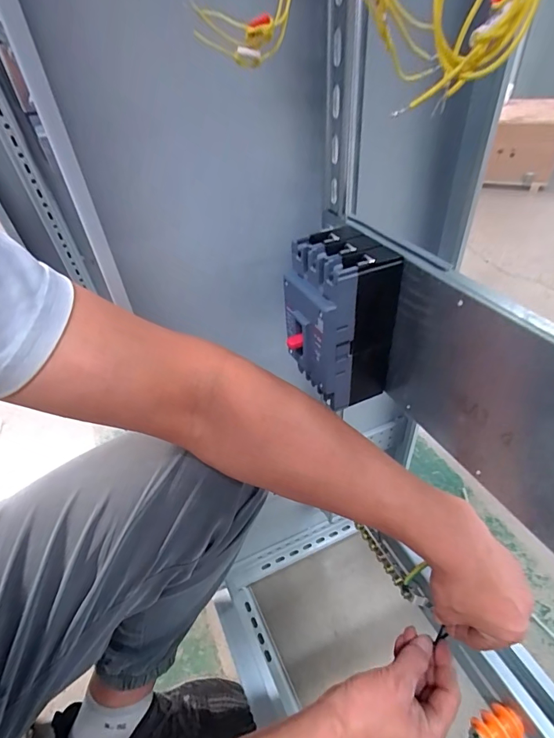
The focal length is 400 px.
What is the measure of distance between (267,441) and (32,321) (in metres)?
0.16

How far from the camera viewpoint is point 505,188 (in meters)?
2.29

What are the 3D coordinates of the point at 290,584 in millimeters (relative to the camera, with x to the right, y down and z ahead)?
(26, 416, 701)

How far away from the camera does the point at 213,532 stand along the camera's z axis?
344 mm

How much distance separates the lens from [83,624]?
0.32 metres

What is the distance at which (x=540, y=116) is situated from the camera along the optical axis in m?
2.23

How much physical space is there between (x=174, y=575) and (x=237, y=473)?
12.1cm

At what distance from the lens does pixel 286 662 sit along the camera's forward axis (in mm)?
584

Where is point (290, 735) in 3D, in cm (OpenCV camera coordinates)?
(1.1, 29.5, 27.4)

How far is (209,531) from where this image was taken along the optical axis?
1.113 ft

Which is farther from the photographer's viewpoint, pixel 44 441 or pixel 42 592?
pixel 44 441

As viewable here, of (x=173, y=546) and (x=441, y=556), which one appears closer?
(x=441, y=556)

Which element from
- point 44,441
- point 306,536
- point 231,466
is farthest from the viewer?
point 44,441

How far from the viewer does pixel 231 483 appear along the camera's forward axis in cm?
35.1

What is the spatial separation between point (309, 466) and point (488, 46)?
0.777 feet

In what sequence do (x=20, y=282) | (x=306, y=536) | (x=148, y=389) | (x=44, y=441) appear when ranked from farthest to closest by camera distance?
(x=44, y=441) → (x=306, y=536) → (x=148, y=389) → (x=20, y=282)

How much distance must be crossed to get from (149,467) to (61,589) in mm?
127

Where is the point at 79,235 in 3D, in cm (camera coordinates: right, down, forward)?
(-23.6, -15.0, 52.1)

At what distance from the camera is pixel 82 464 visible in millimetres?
362

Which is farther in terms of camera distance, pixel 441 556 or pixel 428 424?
pixel 428 424

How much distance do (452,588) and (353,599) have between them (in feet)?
1.49

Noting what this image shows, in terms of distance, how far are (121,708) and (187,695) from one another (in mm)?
135

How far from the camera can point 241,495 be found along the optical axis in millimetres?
357
